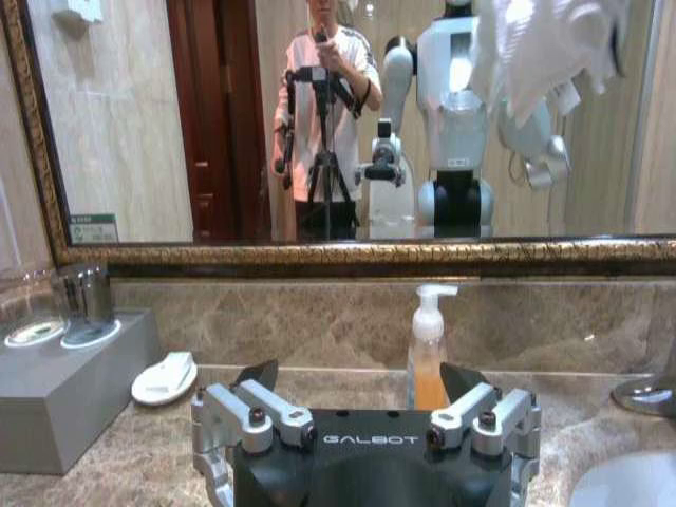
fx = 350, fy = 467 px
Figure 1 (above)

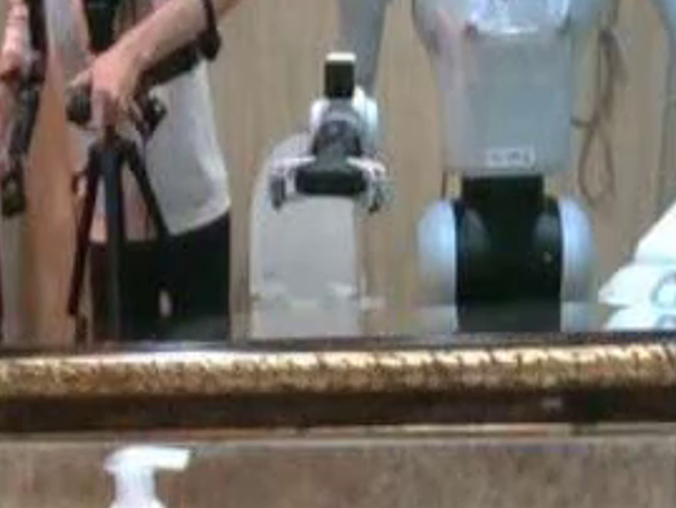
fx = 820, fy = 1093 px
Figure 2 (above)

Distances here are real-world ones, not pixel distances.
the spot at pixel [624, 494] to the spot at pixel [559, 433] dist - 59 millimetres
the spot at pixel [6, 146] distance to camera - 1156 millimetres
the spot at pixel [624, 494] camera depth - 590 millimetres
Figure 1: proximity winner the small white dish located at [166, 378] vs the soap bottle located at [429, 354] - the soap bottle
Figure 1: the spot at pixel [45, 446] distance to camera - 435 millimetres
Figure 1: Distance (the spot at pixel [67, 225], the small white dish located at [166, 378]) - 275 millimetres
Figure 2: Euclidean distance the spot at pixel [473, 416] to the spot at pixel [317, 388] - 121 millimetres
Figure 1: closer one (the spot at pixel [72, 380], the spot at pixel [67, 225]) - the spot at pixel [72, 380]
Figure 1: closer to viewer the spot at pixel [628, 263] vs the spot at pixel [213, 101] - the spot at pixel [628, 263]
